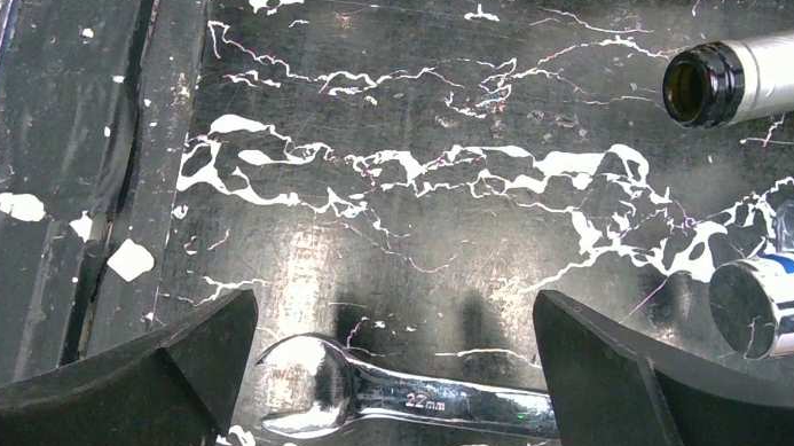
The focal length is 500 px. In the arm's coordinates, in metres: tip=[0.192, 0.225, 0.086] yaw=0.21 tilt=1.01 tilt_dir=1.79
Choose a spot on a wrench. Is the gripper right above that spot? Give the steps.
Wrench: at (406, 396)
Where the gripper would land: (395, 301)
Gap right in the image ≈ 0.004 m
Gap up in the image ≈ -0.041 m
Image right, in the arm's axes = (cos(yaw), sin(yaw)) = (cos(0.21), sin(0.21)) = (0.978, 0.208)
Image up, in the arm's axes = (-sin(yaw), cos(yaw)) = (-0.208, 0.978)
Move = gap right * image right + gap up * image up = 0.004 * (0.978, 0.208) + (-0.041) * (-0.208, 0.978) = (0.012, -0.039) m
Goal = tip + move = (0.192, 0.225) + (0.012, -0.039) = (0.204, 0.186) m
Distance to move = sqrt(0.012^2 + (-0.039)^2) = 0.041 m
Lined up (within 0.02 m)? 0.041 >= 0.02, so no
